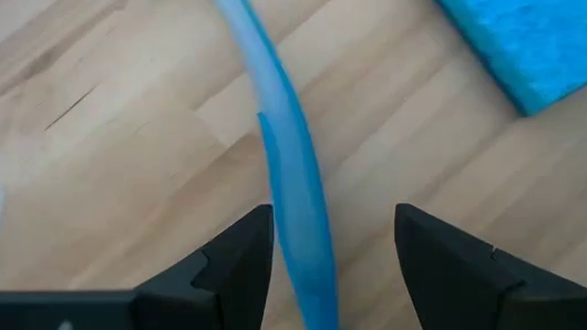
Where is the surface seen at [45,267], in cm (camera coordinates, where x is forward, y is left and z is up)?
(14.7, 10.0, -4.1)

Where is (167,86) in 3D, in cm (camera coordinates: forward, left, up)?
(15.8, 5.5, 3.4)

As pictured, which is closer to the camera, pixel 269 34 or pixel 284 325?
pixel 284 325

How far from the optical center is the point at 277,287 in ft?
0.454

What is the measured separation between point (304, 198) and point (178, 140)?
2.52 inches

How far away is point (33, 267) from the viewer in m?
0.147

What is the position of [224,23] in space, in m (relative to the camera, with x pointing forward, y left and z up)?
(0.162, 0.031, 0.064)

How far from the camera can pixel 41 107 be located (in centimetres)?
16.1

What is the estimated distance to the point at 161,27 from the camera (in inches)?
6.46

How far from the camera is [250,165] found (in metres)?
0.149

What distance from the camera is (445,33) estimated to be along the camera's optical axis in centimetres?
15.3

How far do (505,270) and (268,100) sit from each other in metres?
0.094

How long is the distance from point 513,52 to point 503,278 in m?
0.108

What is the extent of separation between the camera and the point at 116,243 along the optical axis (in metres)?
0.147

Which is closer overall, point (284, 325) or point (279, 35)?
point (284, 325)

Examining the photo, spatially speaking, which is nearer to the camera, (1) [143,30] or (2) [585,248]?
(2) [585,248]

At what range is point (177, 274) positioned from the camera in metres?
0.066

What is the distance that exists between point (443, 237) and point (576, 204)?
96 mm

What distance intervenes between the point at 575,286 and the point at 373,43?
0.398 ft

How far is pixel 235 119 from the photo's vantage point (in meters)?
0.153

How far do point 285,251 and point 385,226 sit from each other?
0.043m
